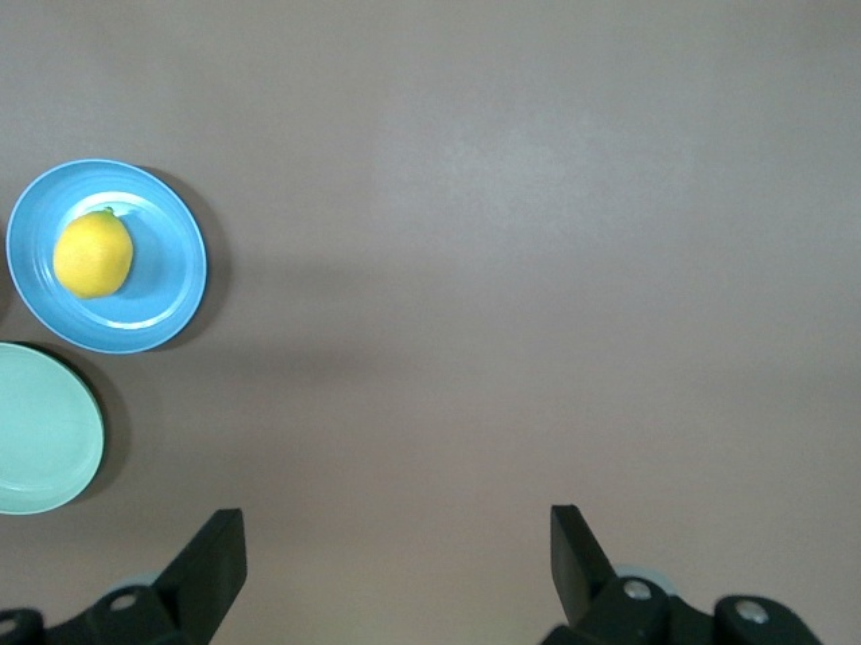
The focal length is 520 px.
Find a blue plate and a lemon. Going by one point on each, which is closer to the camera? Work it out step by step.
Blue plate: at (156, 301), depth ~ 55.5 cm
Lemon: at (94, 249), depth ~ 48.7 cm
Comparison: 48.7 < 55.5
Answer: lemon
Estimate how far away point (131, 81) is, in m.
0.519
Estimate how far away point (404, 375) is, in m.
0.589
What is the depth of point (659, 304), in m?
0.579
